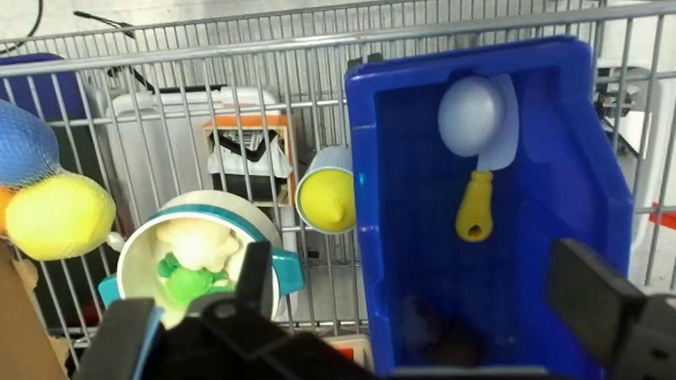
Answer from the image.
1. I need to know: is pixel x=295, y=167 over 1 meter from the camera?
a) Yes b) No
b)
